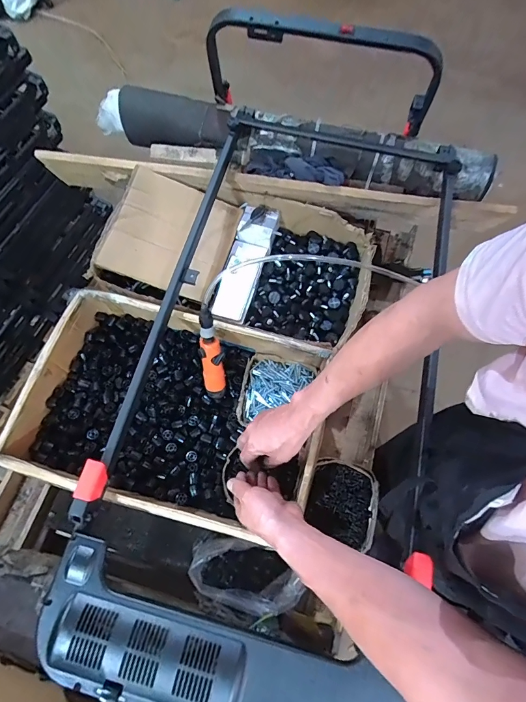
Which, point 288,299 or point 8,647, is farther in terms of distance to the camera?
point 288,299

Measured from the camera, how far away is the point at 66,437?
700 millimetres

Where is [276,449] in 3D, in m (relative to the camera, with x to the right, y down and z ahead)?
(0.022, 0.155, 0.585)

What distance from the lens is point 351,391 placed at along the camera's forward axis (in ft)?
1.75

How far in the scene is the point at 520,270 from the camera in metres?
0.32

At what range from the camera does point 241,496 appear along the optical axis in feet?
1.85

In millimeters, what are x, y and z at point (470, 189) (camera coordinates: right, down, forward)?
(465, -362, 831)

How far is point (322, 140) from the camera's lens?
835 millimetres

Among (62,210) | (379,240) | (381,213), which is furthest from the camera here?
(62,210)

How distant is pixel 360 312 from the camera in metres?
0.75

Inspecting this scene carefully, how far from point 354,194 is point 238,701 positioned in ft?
2.95

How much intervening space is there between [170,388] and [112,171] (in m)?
0.54

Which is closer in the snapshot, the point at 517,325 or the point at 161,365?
the point at 517,325

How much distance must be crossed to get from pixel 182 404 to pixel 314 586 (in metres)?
0.42

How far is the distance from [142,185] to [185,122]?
8.38 inches

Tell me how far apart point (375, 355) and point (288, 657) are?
1.337 feet

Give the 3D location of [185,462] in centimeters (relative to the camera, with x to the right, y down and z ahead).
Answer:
(-15.0, 21.7, 72.2)

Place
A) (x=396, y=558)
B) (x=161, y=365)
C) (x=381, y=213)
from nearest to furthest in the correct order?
(x=396, y=558) < (x=161, y=365) < (x=381, y=213)

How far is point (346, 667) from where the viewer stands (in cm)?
47.3

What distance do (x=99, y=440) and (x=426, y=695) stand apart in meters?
0.61

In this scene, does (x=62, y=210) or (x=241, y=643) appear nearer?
(x=241, y=643)

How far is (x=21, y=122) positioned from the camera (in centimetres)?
118.2

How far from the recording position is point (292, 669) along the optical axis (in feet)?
1.56
